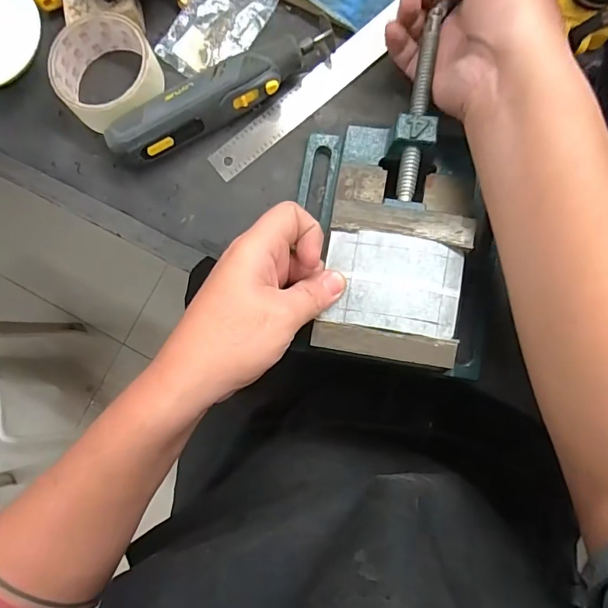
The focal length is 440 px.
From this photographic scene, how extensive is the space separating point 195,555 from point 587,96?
34.6cm

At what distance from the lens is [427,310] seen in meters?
0.319

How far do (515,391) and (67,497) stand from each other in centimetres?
32.5

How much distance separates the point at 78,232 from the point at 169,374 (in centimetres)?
110.1

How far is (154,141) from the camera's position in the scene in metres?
0.372

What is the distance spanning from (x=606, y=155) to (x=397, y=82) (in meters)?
0.195

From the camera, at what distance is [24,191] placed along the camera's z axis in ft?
4.021

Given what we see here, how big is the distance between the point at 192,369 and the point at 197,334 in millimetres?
21

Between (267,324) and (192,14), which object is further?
(192,14)

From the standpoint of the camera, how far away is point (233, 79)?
368 mm

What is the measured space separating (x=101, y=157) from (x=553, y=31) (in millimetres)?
353

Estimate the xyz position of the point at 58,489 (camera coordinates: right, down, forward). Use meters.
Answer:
(-0.158, 0.119, 0.266)

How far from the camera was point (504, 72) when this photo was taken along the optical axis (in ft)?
0.960

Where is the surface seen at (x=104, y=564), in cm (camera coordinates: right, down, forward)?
(-13.9, 18.2, 28.6)

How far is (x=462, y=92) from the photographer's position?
1.036 feet

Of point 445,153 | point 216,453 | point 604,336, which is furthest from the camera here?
point 216,453

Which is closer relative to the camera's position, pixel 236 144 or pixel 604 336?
pixel 604 336

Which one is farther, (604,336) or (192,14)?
(192,14)

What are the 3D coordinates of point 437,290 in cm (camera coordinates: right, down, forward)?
(9.4, -0.8, 32.3)

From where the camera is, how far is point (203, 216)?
1.279 ft

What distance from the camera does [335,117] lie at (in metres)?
0.402

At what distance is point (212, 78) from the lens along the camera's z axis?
0.369 metres

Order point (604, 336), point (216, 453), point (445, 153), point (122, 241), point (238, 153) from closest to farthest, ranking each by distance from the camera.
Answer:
point (604, 336) < point (445, 153) < point (238, 153) < point (216, 453) < point (122, 241)
